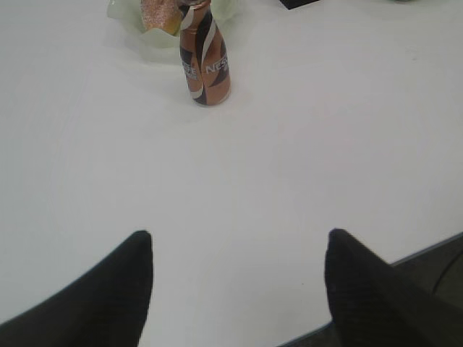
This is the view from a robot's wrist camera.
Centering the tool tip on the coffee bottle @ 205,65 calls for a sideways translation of 0.036 m left.
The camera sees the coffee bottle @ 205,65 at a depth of 0.429 m.
